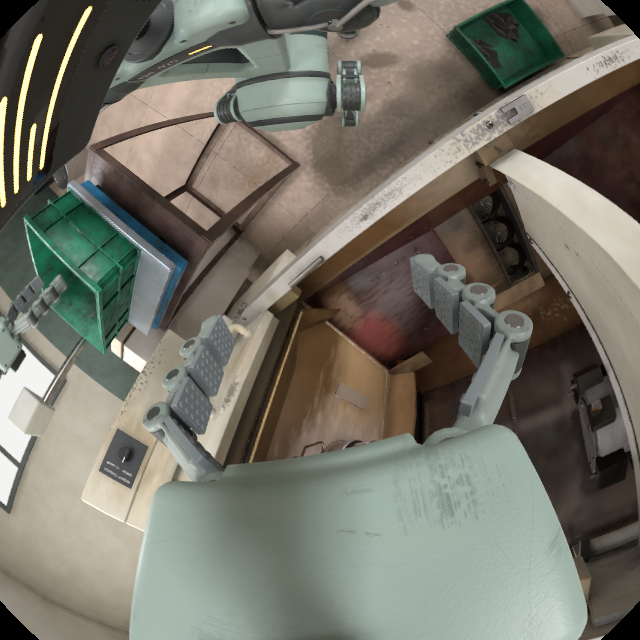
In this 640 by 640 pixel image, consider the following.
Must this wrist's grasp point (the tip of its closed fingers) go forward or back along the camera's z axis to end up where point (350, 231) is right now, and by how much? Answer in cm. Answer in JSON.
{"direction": "forward", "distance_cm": 31.1}

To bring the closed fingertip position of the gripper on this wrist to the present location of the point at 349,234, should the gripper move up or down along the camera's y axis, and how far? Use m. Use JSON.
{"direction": "up", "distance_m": 0.151}

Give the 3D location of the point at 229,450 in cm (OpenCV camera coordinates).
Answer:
(-18.1, 26.1, 44.6)

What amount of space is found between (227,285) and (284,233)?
17.31 inches

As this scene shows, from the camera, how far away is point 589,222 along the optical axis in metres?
0.143

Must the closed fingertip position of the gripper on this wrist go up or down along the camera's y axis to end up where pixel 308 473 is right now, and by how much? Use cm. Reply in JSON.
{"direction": "down", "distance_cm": 4.1}

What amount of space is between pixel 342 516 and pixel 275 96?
716 mm

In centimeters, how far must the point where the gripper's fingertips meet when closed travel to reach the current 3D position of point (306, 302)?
77.3

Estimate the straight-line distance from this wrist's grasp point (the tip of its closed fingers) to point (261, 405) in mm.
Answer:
419

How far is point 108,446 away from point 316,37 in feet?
3.404

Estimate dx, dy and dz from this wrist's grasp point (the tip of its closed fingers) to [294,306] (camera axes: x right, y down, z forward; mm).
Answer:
(-65, -24, 519)

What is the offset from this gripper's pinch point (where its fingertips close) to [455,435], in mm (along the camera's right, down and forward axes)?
(34, 38, -99)

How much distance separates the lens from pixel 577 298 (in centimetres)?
28.2

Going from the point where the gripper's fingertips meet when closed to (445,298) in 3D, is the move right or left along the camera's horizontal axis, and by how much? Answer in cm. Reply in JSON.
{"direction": "right", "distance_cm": 5.7}

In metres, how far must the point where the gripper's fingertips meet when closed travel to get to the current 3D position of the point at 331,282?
0.680

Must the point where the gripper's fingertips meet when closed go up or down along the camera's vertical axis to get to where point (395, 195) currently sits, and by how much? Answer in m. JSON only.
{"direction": "up", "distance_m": 0.202}

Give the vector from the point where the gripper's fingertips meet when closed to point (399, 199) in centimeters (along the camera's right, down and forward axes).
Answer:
(13.9, -19.6, 24.4)

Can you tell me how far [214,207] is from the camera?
4.321 feet

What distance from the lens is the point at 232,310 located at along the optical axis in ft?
4.312

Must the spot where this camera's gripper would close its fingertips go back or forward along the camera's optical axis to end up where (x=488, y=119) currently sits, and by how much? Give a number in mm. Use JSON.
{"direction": "forward", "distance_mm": 99}
